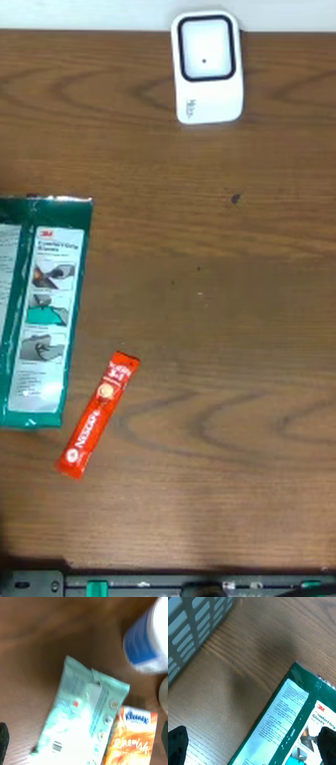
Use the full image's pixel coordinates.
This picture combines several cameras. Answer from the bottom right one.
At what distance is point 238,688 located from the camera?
0.277m

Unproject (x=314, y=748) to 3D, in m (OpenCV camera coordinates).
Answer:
(0.110, 0.119, 0.263)

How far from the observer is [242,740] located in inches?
10.17

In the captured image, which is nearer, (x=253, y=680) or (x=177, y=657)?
(x=177, y=657)

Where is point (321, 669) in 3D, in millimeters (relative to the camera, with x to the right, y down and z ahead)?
(144, -23, 315)

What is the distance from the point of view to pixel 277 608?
33.2cm

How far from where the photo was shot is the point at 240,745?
0.256 meters

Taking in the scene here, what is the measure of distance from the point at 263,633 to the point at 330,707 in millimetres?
197

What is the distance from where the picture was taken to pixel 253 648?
300mm

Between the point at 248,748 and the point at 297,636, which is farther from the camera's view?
the point at 297,636

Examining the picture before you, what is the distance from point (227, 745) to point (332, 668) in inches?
10.23

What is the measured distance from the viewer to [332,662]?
324mm

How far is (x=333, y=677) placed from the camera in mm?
316

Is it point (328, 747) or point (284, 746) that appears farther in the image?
point (284, 746)

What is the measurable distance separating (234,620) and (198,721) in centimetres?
20.6

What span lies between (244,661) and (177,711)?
5.80 inches

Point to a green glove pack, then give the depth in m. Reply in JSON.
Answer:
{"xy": [297, 723], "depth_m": 0.268}

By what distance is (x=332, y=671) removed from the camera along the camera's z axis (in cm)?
32.0
